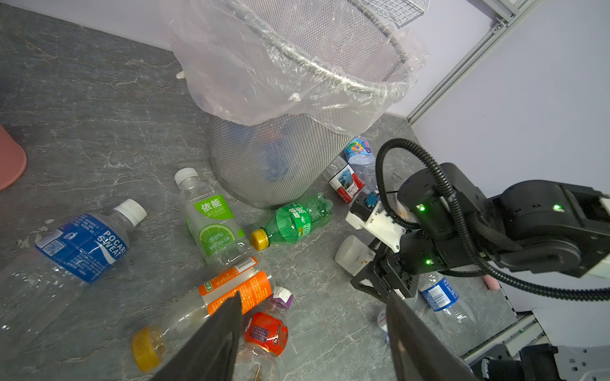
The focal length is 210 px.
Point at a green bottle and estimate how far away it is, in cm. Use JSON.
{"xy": [306, 215], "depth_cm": 36.6}
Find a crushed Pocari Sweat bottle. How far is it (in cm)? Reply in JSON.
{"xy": [454, 312], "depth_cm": 41.3}
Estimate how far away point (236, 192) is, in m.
0.377
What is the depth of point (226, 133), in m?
0.291
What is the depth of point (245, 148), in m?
0.290
